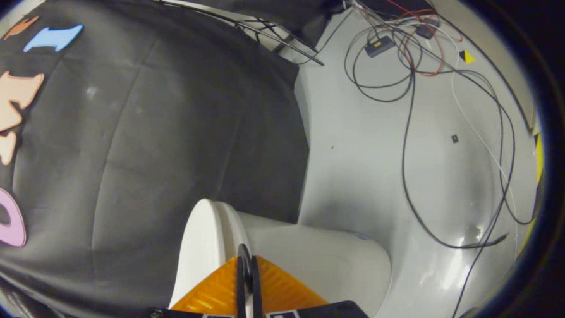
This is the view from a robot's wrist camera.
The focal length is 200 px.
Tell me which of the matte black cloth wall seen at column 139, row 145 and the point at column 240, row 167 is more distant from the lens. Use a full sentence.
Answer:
In this photo, of the matte black cloth wall seen at column 139, row 145 and the point at column 240, row 167, the more distant one is the point at column 240, row 167.
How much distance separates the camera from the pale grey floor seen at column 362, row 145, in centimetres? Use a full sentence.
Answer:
The camera's distance to the pale grey floor seen at column 362, row 145 comes out to 47.1 cm.
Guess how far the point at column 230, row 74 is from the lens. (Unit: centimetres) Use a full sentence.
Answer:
The camera sees the point at column 230, row 74 at a depth of 58.4 cm.
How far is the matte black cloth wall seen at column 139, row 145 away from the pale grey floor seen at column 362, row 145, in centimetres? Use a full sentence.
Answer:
The Euclidean distance from the matte black cloth wall seen at column 139, row 145 to the pale grey floor seen at column 362, row 145 measures 56.4 cm.
